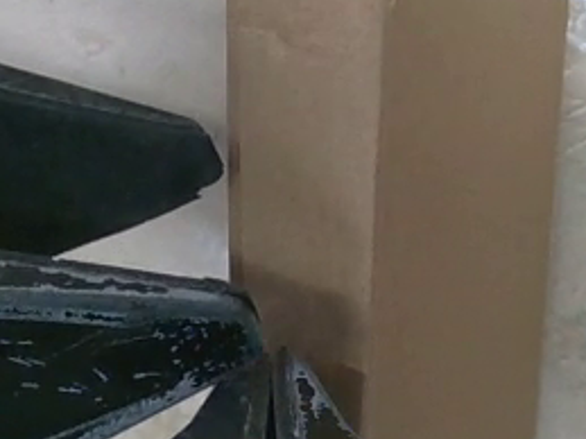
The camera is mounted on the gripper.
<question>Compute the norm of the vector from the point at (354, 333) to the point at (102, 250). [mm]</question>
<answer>Just about 126 millimetres.</answer>
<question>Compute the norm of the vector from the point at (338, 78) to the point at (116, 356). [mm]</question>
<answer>Just about 53 millimetres.</answer>
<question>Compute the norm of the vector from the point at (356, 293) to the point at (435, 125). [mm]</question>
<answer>Just about 31 millimetres.</answer>
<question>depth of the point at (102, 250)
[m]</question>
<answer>The point at (102, 250) sits about 0.251 metres away.</answer>
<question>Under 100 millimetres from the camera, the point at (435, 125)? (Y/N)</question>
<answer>N</answer>
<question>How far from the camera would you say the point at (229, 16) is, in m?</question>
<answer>I'd estimate 0.141 metres.</answer>
